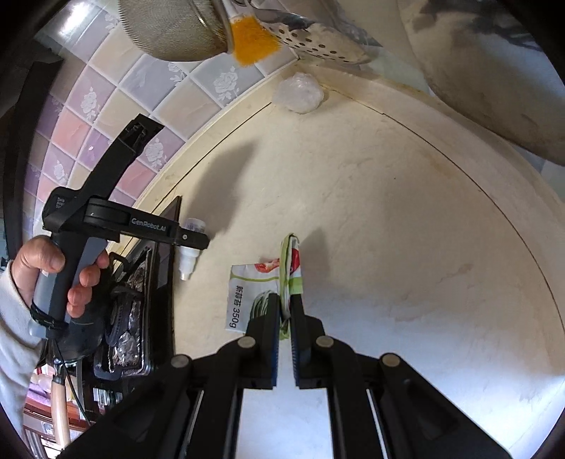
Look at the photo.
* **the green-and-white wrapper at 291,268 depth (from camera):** 0.125 metres
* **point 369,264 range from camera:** 0.131 metres
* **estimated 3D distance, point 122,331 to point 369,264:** 0.360 metres
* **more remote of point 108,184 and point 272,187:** Point 272,187
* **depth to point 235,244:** 0.216 metres
